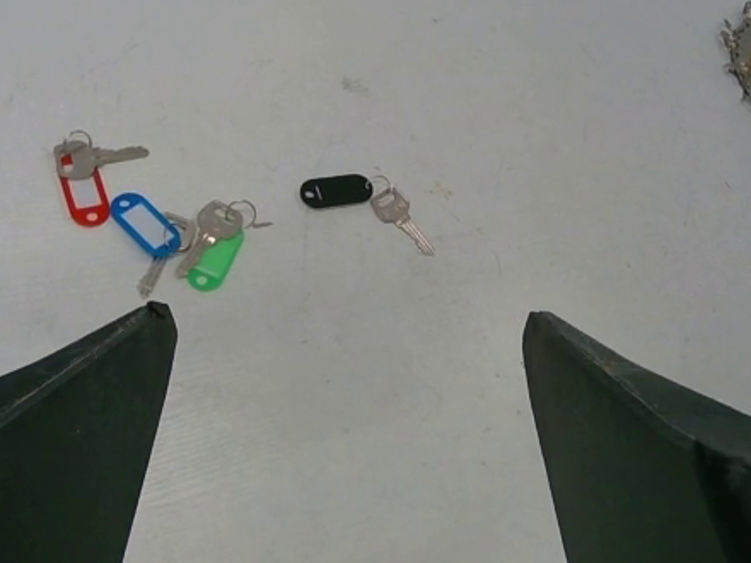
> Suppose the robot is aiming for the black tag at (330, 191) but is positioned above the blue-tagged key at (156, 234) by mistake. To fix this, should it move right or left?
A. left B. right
B
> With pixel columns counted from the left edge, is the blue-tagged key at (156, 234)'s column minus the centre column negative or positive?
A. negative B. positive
A
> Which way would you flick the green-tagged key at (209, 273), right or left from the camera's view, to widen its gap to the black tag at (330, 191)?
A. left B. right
A
